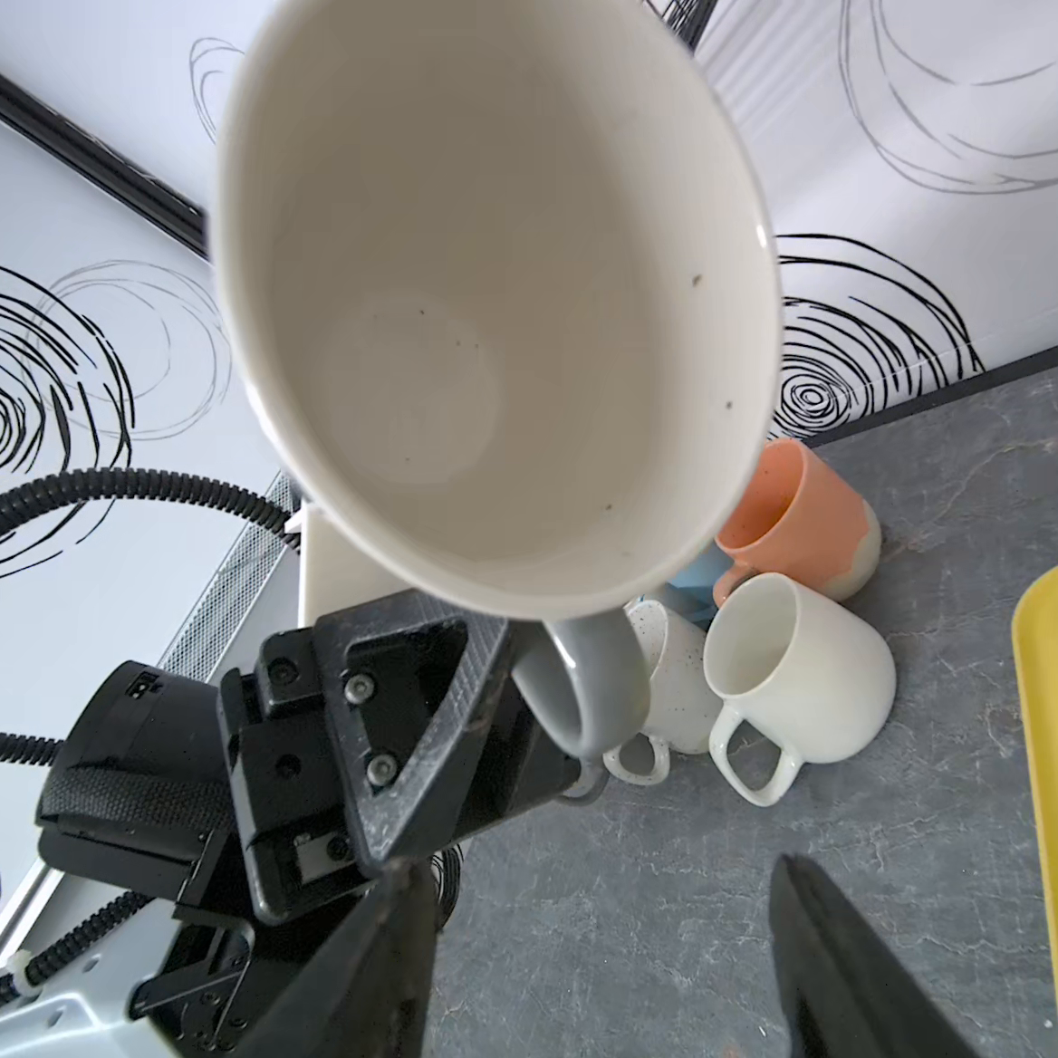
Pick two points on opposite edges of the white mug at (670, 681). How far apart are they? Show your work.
Physical size: about 12.6 cm
Edges: (654, 784), (681, 617)
Apparent size = sqrt((681 - 654)^2 + (784 - 617)^2) = 169 px
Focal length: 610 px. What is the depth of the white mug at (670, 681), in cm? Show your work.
Distance from the camera = focal length * physical size / apparent size = 610 * 12.6 / 169 = 45.5 cm
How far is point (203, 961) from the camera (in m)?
0.24
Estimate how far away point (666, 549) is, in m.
0.10
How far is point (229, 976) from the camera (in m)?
0.23
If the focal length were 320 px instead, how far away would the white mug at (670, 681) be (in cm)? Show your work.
Distance from the camera = focal length * physical size / apparent size = 320 * 12.6 / 169 = 23.9 cm
